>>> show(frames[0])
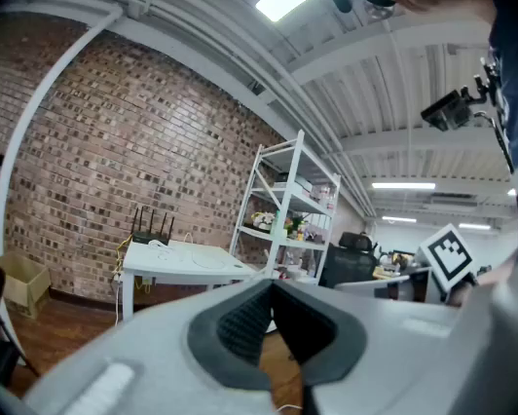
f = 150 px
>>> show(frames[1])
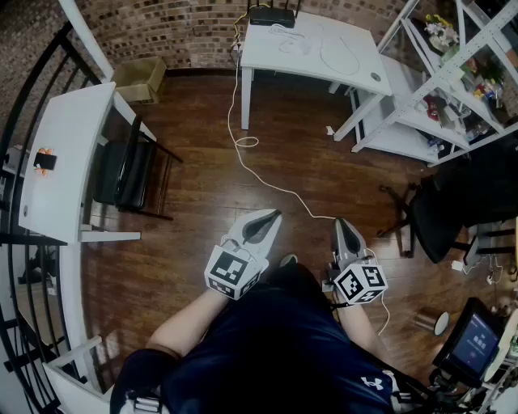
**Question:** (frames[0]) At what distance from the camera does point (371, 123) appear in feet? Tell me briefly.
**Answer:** Estimated at 5.3 ft.

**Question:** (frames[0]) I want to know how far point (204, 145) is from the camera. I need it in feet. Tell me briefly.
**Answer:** 4.1 ft, roughly.

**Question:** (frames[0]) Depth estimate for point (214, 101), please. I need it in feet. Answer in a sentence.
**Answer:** Point (214, 101) sits about 4.1 ft away.

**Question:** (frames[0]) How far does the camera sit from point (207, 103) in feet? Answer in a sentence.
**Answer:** The depth is 4.0 ft.

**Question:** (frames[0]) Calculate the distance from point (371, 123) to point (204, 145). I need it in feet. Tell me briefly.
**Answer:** 7.4 ft

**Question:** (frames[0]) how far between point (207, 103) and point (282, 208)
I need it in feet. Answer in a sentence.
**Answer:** That's roughly 4.0 ft.

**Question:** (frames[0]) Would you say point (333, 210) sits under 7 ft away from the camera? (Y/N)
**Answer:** Y.

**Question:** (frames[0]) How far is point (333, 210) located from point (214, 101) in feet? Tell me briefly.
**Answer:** 5.8 ft or so.

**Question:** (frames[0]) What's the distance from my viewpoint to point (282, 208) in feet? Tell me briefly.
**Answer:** 3.6 ft, roughly.

